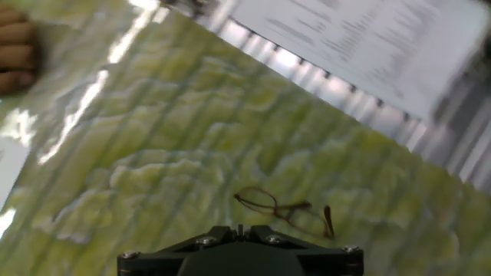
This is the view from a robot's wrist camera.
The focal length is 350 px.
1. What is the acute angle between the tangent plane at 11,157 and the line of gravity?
89 degrees
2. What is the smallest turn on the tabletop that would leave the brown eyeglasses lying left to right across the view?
14 degrees
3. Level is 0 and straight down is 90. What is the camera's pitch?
86 degrees
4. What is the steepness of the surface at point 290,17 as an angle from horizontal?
2 degrees
